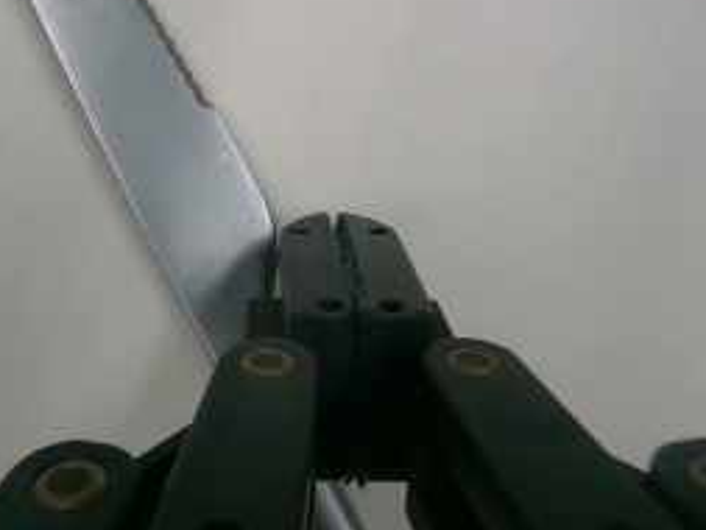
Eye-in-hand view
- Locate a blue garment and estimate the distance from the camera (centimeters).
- I can't spot any blue garment.
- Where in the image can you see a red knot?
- I can't tell, because I don't see any red knot.
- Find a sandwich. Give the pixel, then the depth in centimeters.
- I'd need a view that shows the sandwich, and this one doesn't.
- Find a knife and give the pixel.
- x=163, y=138
